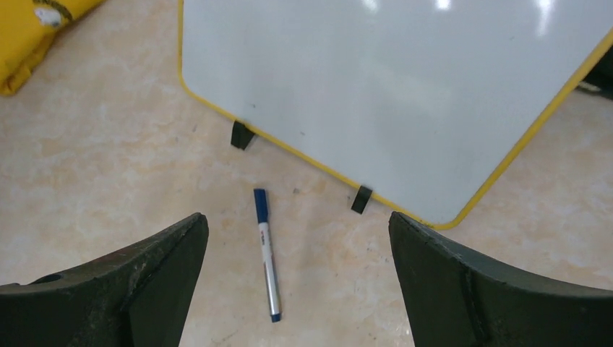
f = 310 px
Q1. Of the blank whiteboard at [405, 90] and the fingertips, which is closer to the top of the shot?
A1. The blank whiteboard at [405, 90] is closer to the top edge than the fingertips.

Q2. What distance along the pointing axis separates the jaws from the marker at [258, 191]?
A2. Close to 13.1cm.

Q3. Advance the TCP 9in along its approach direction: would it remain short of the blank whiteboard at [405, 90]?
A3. No

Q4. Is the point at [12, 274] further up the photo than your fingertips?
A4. No.

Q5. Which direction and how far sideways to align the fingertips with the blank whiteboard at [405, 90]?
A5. 8.5cm to the right or so.

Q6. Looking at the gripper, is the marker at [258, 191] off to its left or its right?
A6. For the marker at [258, 191], it's left.

